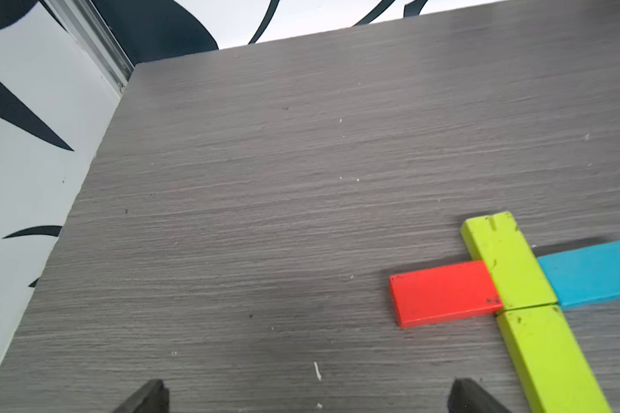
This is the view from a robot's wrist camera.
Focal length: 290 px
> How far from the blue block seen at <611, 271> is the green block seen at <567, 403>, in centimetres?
8.3 cm
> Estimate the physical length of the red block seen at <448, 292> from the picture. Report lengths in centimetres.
6.3 cm
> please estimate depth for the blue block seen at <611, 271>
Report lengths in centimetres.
17.5 cm
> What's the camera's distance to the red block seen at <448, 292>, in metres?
0.183 m
